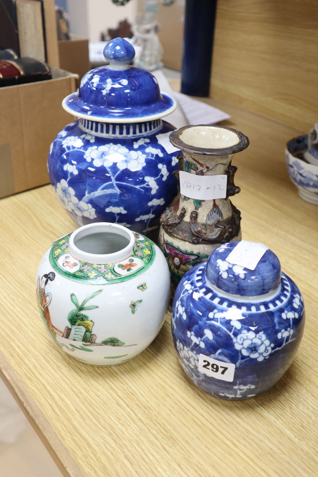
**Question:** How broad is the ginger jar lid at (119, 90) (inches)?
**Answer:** The breadth of the ginger jar lid at (119, 90) is about 4.9 inches.

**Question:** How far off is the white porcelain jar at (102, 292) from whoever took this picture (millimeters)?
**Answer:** The camera is separated from the white porcelain jar at (102, 292) by 691 millimeters.

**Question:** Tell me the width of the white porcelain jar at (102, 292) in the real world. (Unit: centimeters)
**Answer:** The span of the white porcelain jar at (102, 292) from edge to edge is 13.4 centimeters.

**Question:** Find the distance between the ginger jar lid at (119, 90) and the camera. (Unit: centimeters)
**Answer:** The camera is separated from the ginger jar lid at (119, 90) by 79.6 centimeters.

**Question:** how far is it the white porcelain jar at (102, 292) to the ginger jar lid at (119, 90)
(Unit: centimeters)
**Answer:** Measured point to point, the white porcelain jar at (102, 292) and the ginger jar lid at (119, 90) are 24.6 centimeters apart.

